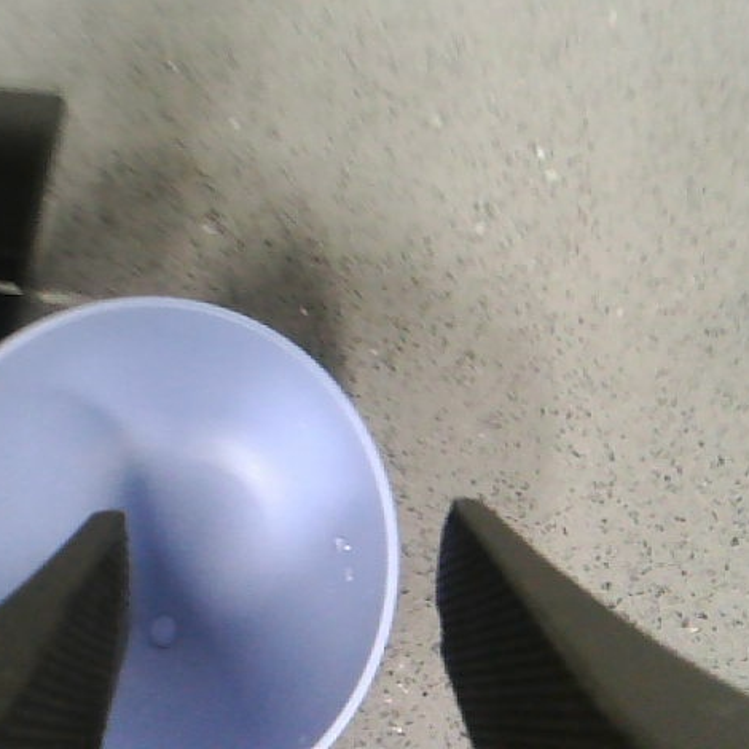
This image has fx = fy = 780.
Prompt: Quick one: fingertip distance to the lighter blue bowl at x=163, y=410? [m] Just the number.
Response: 0.173

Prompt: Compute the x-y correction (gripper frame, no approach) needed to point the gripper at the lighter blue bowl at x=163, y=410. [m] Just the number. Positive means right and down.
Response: -0.045, 0.049

